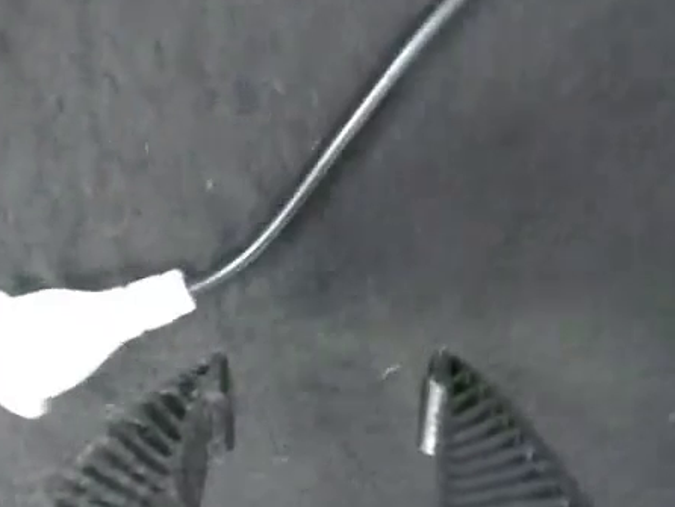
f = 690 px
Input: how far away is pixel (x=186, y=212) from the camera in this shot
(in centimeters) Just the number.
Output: 13.0
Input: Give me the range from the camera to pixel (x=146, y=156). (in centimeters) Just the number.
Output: 12.7
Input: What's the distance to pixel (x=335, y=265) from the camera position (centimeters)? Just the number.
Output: 13.4
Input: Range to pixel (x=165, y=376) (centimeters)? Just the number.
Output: 14.0
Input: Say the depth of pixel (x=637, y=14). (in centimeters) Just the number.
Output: 12.3
